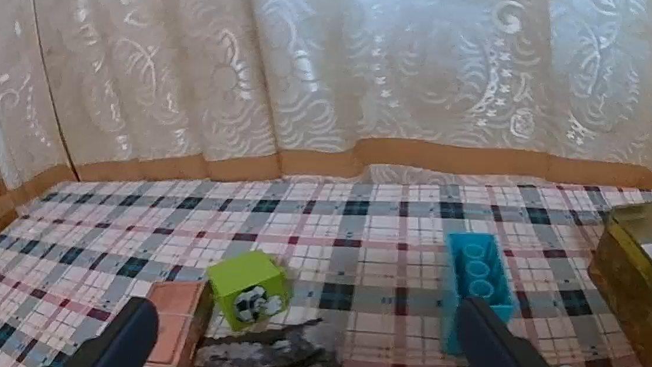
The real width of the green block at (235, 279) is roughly 44 millimeters.
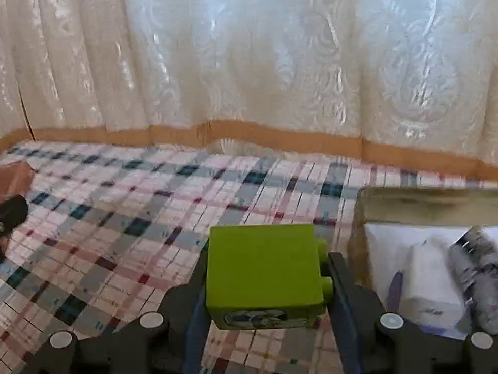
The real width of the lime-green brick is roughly 37 millimeters.
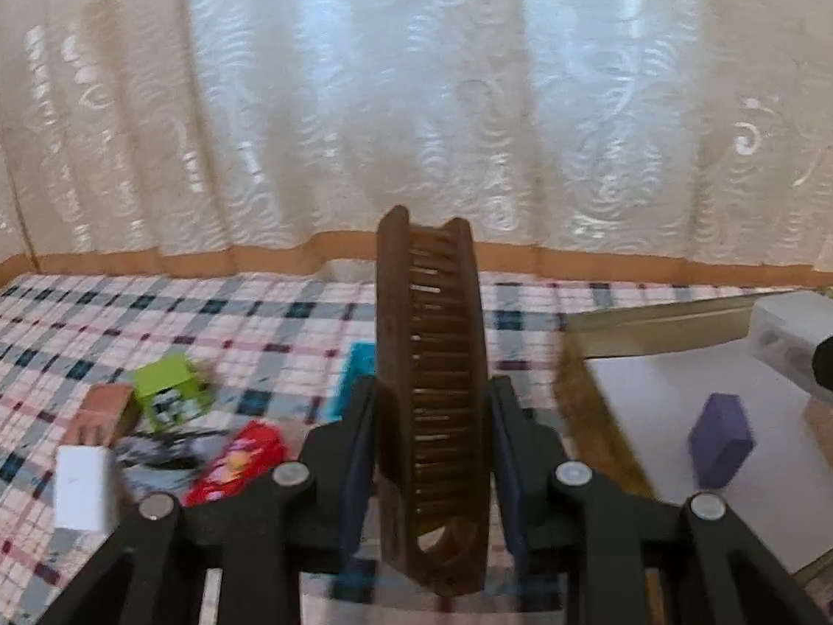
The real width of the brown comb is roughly 26 millimeters.
